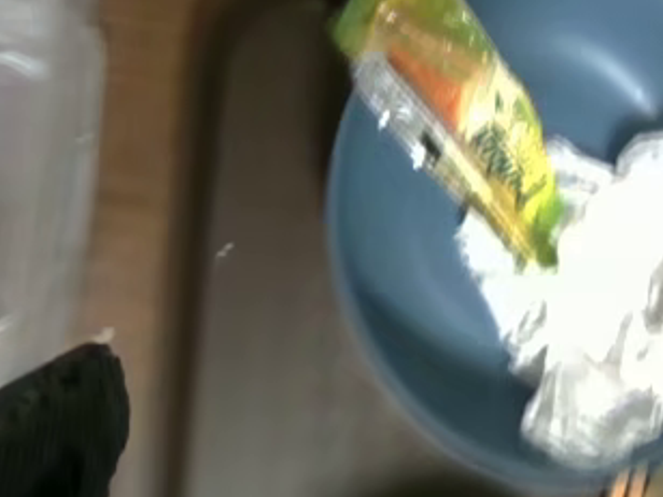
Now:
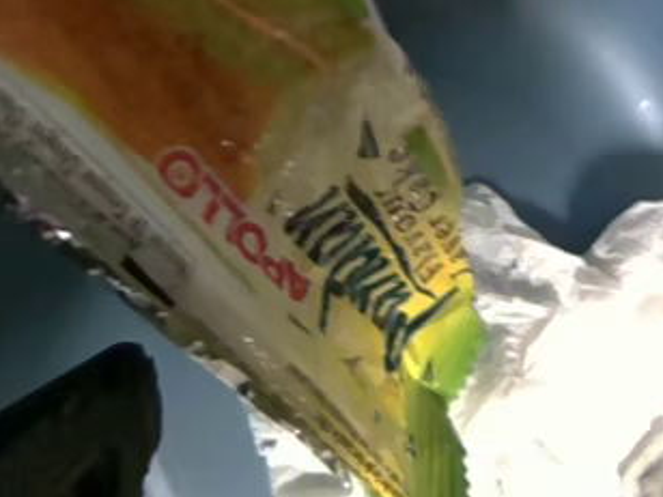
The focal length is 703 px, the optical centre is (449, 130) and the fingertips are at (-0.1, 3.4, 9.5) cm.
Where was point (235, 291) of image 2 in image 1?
[458, 159]
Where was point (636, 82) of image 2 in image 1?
[629, 81]
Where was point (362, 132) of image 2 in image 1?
[496, 99]
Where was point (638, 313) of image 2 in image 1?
[642, 187]
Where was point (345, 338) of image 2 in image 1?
[498, 193]
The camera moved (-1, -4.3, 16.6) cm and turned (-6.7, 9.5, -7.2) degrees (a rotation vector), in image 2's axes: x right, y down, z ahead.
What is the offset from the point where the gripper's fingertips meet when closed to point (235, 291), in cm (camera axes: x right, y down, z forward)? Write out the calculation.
Match in image 1: (458, 159)
Lens distortion: small
Corrected for the turn = (458, 159) rotated by (6.7, -9.5, 7.2) degrees = (342, 70)
Shift in y = 70 − 291 = -221 px
Pixels from centre = 70 − 130 = -60 px
Depth = (focal length × move down − pixels from centre × move ahead) / shift = (703 × (-4.3) − (-60) × 16.6) / (-221) = (-3022.9 − (-996)) / (-221) = -2026.9 / (-221) = 9.2 cm
Right of the camera = (x − centre x) × depth / focal length = (235 − 449) × 9.2 / 703 = -2.8 cm
Down from the camera = (y − centre y) × depth / focal length = (291 − 130) × 9.2 / 703 = 2.1 cm
Offset = (right, down, depth) − fingertips = (-2.8, 2.1, 9.2) − (-0.1, 3.4, 9.5) = (-2.7, -1.3, -0.3) cm
Between the fingers? maybe
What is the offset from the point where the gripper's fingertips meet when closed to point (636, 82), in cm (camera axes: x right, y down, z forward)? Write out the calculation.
Match in image 1: (629, 81)
Lens distortion: small
Corrected for the turn = (629, 81) rotated by (6.7, -9.5, 7.2) degrees = (520, 16)
Shift in x = 520 − 636 = -116 px
Pixels from centre = 520 − 449 = 71 px
Depth = (focal length × move right − pixels from centre × move ahead) / shift = (703 × (-1) − 71 × 16.6) / (-116) = (-703 − 1178.6) / (-116) = -1881.6 / (-116) = 16.2 cm
Right of the camera = (x − centre x) × depth / focal length = (636 − 449) × 16.2 / 703 = 4.3 cm
Down from the camera = (y − centre y) × depth / focal length = (82 − 130) × 16.2 / 703 = -1.1 cm
Offset = (right, down, depth) − fingertips = (4.3, -1.1, 16.2) − (-0.1, 3.4, 9.5) = (4.4, -4.5, 6.7) cm
Between the fingers? no
